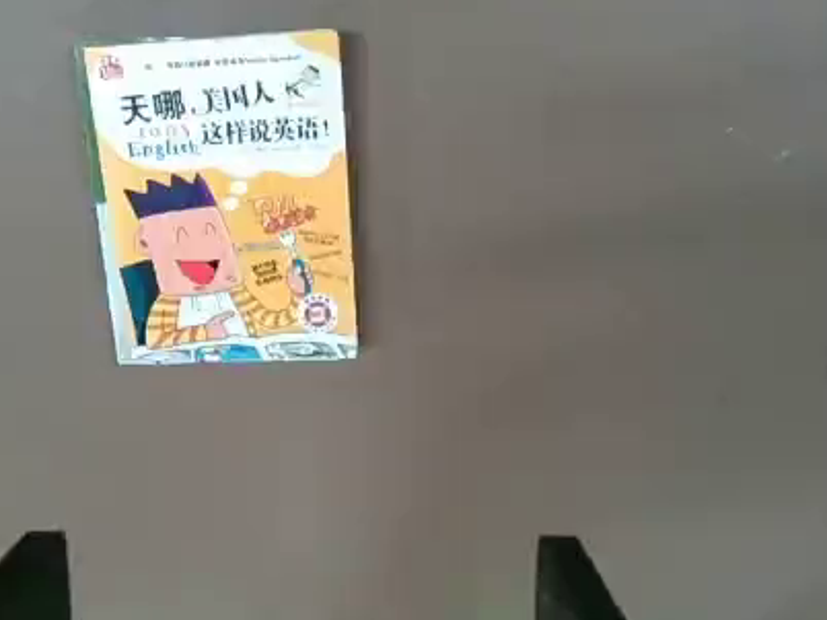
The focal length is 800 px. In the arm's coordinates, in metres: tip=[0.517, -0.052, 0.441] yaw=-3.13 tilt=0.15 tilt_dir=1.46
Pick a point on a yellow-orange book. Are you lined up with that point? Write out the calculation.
Yellow-orange book: at (225, 198)
Where the gripper would land: (359, 191)
Error right in the image ≈ -0.096 m
Error up in the image ≈ -0.002 m
Image right, in the arm's axes = (cos(yaw), sin(yaw)) = (cos(-3.13), sin(-3.13)) = (-1.000, -0.012)
Image up, in the arm's axes = (-sin(yaw), cos(yaw)) = (0.012, -1.000)
Move = error right · image right + error up · image up = -0.096 · (-1.000, -0.012) + (-0.002) · (0.012, -1.000) = (0.096, 0.003) m
New position = tip + move = (0.517, -0.052) + (0.096, 0.003) = (0.613, -0.049) m
Length of the move = √(0.096² + 0.003²) = 0.096 m
Lined up (within 0.02 m)? 0.096 ≥ 0.02, so no
